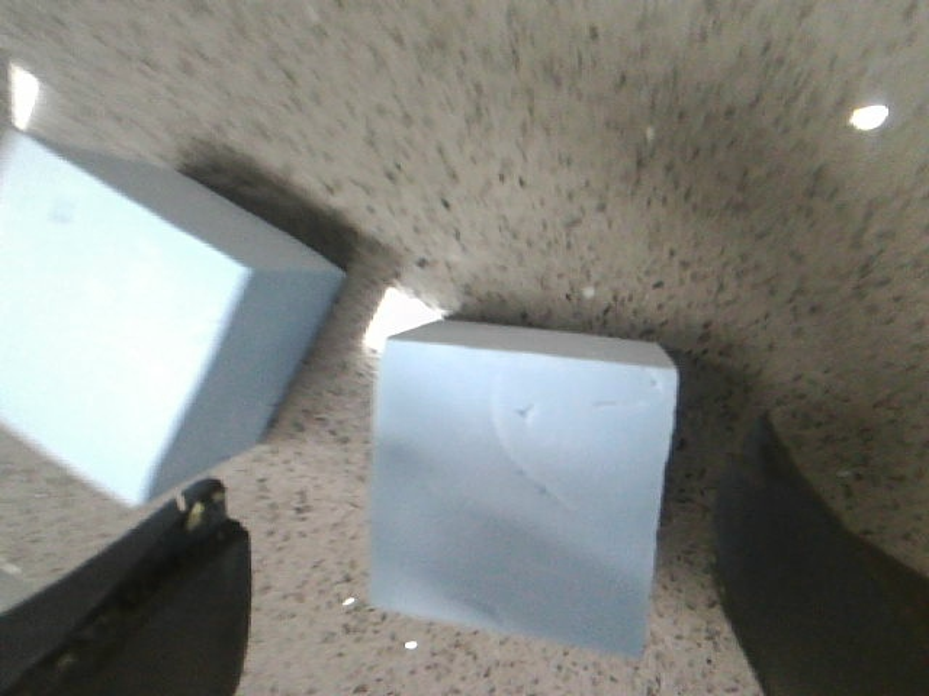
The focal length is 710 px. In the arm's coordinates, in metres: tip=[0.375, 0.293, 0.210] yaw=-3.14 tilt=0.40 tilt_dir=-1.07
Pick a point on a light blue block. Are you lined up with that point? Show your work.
Light blue block: at (524, 438)
Going straight down, the gripper lands at: (504, 488)
Error right in the image ~ 0.004 m
Error up in the image ~ 0.010 m
Image right, in the arm's axes = (cos(yaw), sin(yaw)) = (cos(-3.14), sin(-3.14)) = (-1.000, -0.002)
Image up, in the arm's axes = (-sin(yaw), cos(yaw)) = (0.002, -1.000)
Move = error right * image right + error up * image up = 0.004 * (-1.000, -0.002) + 0.010 * (0.002, -1.000) = (-0.004, -0.010) m
Goal = tip + move = (0.375, 0.293) + (-0.004, -0.010) = (0.371, 0.283) m
Distance to move = sqrt((-0.004)**2 + (-0.010)**2) = 0.011 m
Lined up (within 0.02 m)? 0.011 < 0.02, so yes
